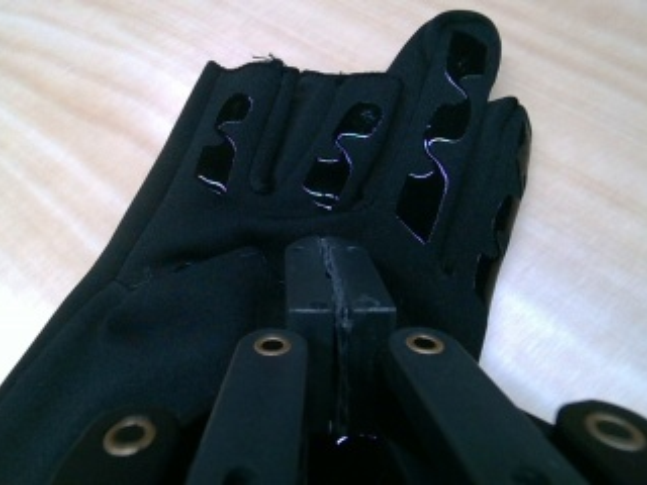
### What is the true 3D distance from the spot at pixel (457, 154) to the spot at pixel (373, 298) in cm? Return JSON.
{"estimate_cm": 4.7}

### What is the true 3D distance from the spot at pixel (223, 342) to the spot at pixel (447, 356) in cm? Return JSON.
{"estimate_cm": 4.6}

### What is the true 3D distance from the spot at pixel (31, 71) to the spot at pixel (142, 439) in cm? Return JSON.
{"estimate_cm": 16.0}

### Of the spot at pixel (31, 71) and the spot at pixel (447, 356), which has the smaller depth? Return JSON.
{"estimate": "spot at pixel (447, 356)"}

